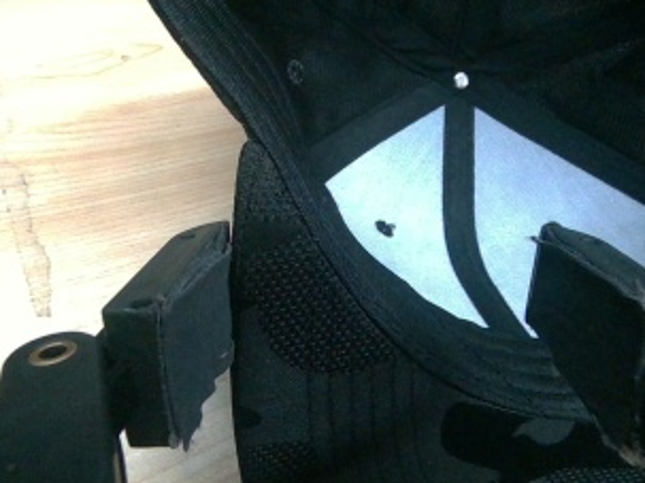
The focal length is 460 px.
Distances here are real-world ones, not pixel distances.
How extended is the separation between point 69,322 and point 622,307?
0.158 m

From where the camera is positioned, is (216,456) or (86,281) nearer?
(216,456)

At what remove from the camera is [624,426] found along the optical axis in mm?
71

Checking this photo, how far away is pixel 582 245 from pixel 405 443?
0.194ft

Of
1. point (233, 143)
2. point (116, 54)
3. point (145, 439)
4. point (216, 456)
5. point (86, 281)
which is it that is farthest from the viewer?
point (116, 54)

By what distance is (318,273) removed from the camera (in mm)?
97

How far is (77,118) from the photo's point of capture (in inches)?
8.27

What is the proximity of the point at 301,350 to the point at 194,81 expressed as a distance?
0.600 ft

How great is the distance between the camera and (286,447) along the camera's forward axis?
0.336 feet

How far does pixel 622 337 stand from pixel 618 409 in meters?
0.012

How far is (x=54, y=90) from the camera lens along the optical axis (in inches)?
8.57

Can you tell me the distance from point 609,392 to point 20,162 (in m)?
0.215

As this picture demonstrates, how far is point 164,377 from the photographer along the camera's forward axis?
69 millimetres

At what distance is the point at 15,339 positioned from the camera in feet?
0.495

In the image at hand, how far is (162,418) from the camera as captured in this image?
70 millimetres

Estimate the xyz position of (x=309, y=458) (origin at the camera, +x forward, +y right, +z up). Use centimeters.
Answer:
(10.3, -0.3, -4.9)

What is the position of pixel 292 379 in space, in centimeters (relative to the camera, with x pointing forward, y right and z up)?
(10.1, -0.6, -3.0)

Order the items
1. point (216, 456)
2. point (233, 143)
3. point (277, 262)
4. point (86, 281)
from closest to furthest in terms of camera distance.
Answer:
point (277, 262)
point (216, 456)
point (86, 281)
point (233, 143)

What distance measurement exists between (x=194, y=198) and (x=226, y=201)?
0.043 feet

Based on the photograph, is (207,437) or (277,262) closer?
(277,262)

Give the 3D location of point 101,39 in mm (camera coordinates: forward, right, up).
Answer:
(245, -116, 107)

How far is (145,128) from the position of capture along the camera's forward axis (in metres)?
0.213

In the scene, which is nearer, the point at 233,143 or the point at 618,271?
the point at 618,271
